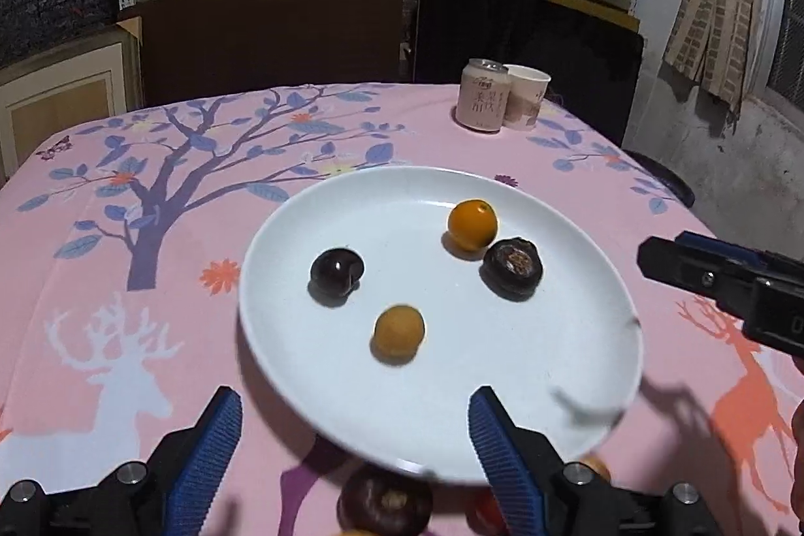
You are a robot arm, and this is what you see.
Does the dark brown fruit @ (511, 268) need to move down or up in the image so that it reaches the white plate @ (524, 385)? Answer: down
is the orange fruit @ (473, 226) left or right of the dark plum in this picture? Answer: right
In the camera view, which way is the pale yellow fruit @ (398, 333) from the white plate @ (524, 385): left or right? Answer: left
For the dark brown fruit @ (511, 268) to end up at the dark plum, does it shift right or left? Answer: left
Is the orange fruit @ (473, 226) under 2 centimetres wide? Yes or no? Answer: no
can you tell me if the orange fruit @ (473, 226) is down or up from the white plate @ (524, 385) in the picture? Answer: up
